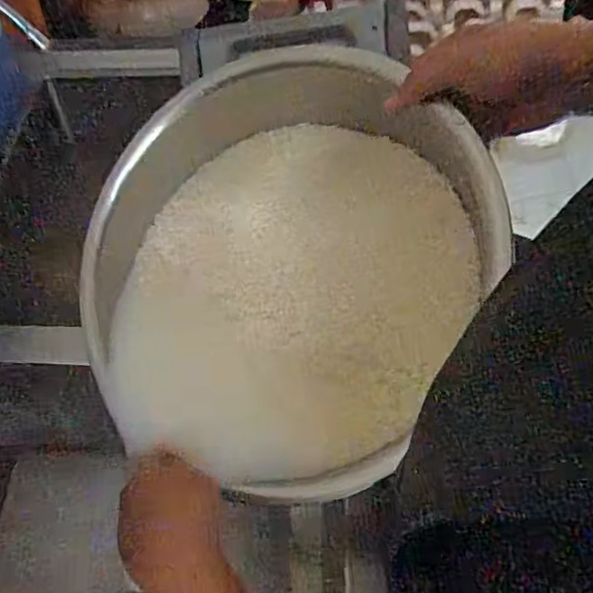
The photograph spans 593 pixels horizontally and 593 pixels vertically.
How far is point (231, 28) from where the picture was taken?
73.8cm

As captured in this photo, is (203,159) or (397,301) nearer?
(397,301)

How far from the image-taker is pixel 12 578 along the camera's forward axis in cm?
65.1

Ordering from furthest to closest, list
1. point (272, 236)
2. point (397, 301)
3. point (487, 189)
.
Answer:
1. point (272, 236)
2. point (397, 301)
3. point (487, 189)

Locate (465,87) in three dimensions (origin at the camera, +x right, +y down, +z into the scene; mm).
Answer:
(118, -147, 432)

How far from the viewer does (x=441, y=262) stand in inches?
19.84

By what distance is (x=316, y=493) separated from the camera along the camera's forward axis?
44.2 cm

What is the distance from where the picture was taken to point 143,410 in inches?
20.79

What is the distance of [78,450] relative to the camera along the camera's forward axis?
0.747 meters

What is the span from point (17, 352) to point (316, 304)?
355 mm

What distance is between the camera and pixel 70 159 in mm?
887

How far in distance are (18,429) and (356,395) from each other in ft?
1.534

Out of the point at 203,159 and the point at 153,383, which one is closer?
the point at 153,383

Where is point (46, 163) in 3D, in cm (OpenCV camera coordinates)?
(-37.9, -20.1, 86.5)

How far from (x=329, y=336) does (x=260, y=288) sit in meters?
0.079

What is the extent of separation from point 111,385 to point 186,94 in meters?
0.278

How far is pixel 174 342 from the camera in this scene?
0.545m

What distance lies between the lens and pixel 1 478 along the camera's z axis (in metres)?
0.685

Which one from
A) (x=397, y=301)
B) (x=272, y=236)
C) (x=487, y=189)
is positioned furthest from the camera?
(x=272, y=236)

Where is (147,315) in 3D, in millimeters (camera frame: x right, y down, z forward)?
(-144, 18, 551)

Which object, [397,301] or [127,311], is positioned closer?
[397,301]

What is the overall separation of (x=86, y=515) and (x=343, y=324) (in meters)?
0.469

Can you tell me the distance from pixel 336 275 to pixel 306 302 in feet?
0.117
